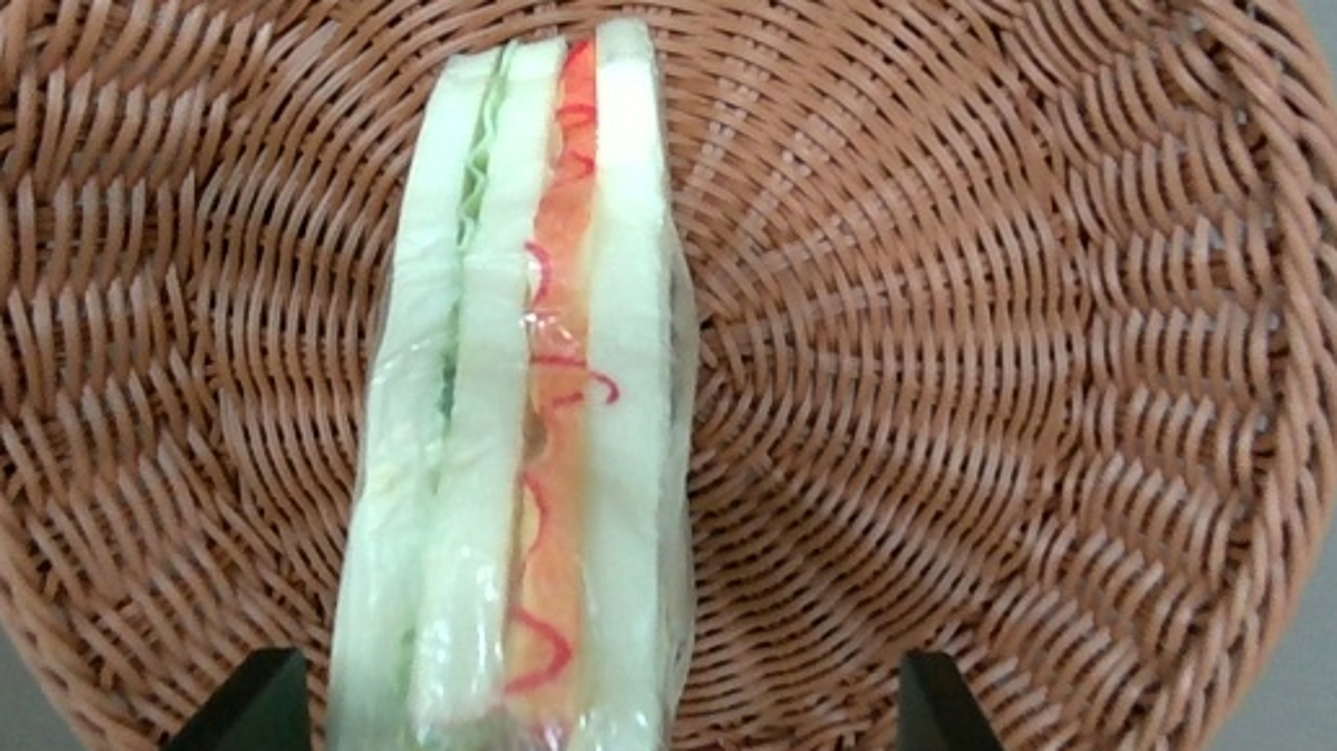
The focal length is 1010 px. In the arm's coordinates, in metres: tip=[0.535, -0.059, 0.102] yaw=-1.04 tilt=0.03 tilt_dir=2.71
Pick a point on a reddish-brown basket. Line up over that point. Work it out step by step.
Reddish-brown basket: pixel (1097, 335)
Spot straight below the gripper: (611, 666)
Error right in the image ≈ 0.110 m
Error up in the image ≈ 0.039 m
Image right, in the arm's axes = (cos(yaw), sin(yaw)) = (cos(-1.04), sin(-1.04)) = (0.506, -0.862)
Image up, in the arm's axes = (-sin(yaw), cos(yaw)) = (0.862, 0.506)
Move = error right × image right + error up × image up = 0.110 × (0.506, -0.862) + 0.039 × (0.862, 0.506) = (0.089, -0.075) m
New position = tip + move = (0.535, -0.059) + (0.089, -0.075) = (0.624, -0.134) m
Distance to move = √(0.089² + (-0.075)²) = 0.116 m
Lined up before moving (within 0.02 m)? 0.116 ≥ 0.02, so no
